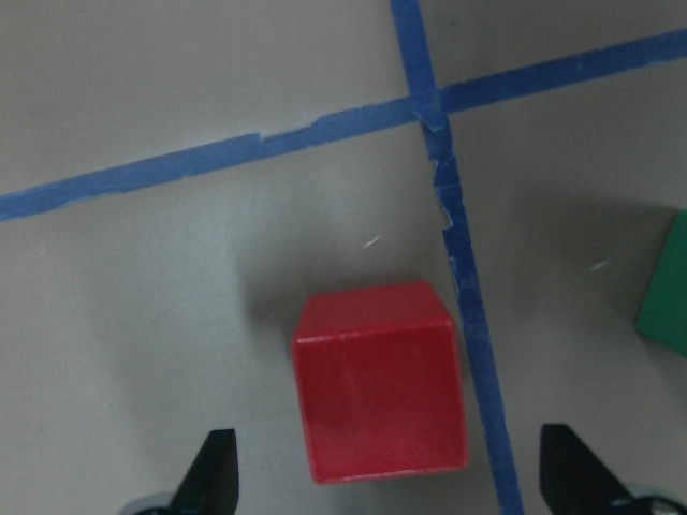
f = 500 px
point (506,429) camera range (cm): 20.4
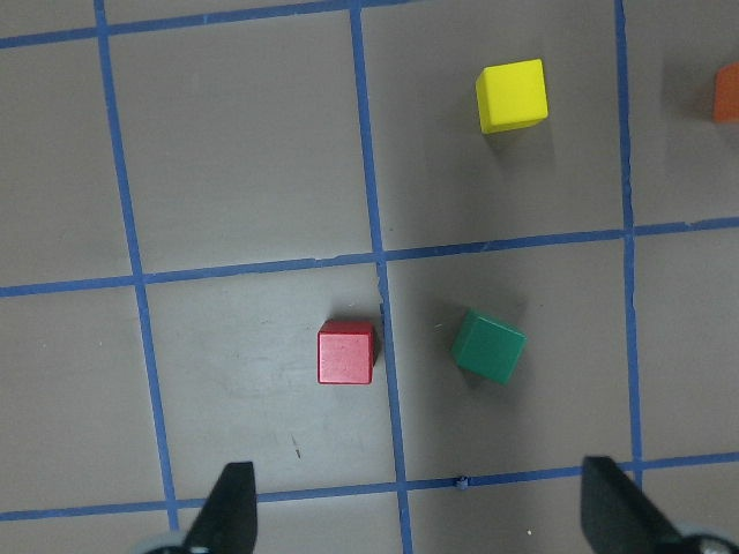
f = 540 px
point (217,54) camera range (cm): 50.4
